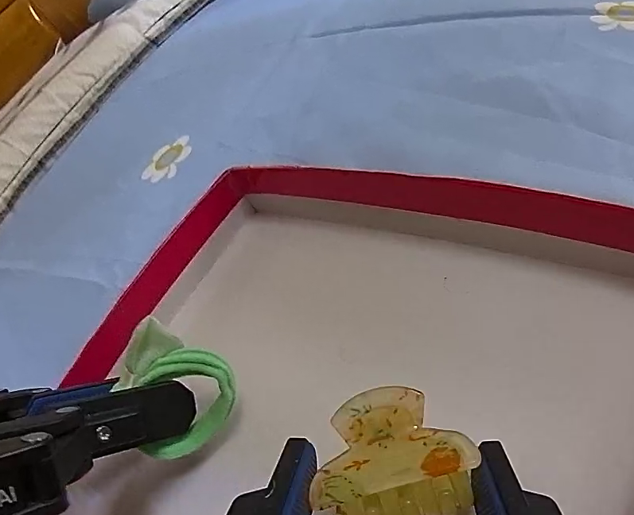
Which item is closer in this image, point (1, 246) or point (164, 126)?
point (164, 126)

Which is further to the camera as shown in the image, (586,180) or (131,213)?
(131,213)

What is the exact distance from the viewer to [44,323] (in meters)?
0.28

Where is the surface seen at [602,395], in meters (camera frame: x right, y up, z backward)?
(0.079, -0.037, -0.116)

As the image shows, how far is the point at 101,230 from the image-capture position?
32.1 cm

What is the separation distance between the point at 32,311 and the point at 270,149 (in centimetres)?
19.9

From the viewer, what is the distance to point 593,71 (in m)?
0.21

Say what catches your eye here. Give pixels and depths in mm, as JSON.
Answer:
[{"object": "blue flowered bedsheet", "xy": [538, 83], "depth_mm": 217}, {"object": "white tray floor", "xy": [459, 323], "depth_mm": 153}]

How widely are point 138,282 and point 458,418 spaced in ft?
0.49

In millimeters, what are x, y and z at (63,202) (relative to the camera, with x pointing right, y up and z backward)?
(-230, 56, -400)

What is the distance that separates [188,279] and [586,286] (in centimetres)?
17.1

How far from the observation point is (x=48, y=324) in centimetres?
27.8

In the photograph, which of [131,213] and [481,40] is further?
[131,213]

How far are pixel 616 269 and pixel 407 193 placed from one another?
0.08 m

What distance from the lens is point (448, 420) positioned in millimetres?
133

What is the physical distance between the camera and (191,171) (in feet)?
1.01

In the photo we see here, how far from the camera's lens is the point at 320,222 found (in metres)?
0.22

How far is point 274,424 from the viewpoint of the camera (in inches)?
6.26
